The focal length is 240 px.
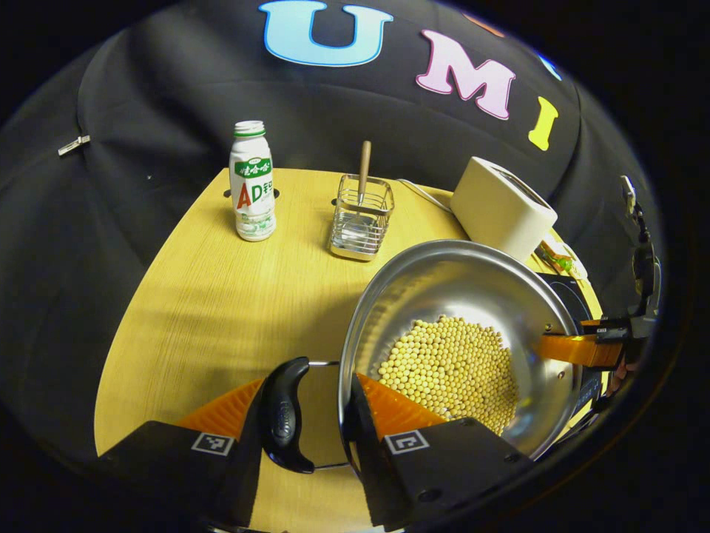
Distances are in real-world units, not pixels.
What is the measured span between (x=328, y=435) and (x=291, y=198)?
44.0 cm

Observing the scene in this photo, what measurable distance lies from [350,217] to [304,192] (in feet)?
0.695

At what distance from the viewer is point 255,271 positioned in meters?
0.284

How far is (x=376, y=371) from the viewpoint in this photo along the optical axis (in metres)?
0.175

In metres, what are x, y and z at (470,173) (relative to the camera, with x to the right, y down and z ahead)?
(0.272, -0.232, 0.452)

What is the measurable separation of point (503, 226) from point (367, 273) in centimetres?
27.6

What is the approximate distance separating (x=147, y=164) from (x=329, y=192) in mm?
528

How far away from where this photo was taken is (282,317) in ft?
0.815

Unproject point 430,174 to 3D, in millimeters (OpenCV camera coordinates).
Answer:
(257, -331, 687)

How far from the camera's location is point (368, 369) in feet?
0.555

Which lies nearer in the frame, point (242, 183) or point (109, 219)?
point (242, 183)

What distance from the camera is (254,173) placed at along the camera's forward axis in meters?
0.247

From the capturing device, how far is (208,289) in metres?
0.243

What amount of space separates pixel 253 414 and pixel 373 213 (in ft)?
0.852

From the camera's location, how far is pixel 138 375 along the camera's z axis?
0.137m

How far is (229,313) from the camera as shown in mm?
231

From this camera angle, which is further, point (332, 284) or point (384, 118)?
point (384, 118)

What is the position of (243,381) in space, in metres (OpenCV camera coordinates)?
(-0.100, 0.126, 0.182)

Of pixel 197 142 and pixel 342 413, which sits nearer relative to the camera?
pixel 342 413

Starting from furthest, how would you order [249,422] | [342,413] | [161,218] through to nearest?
[161,218], [342,413], [249,422]

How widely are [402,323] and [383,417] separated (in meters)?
0.130

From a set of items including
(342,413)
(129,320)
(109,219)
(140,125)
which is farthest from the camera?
(109,219)

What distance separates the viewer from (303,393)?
0.588ft
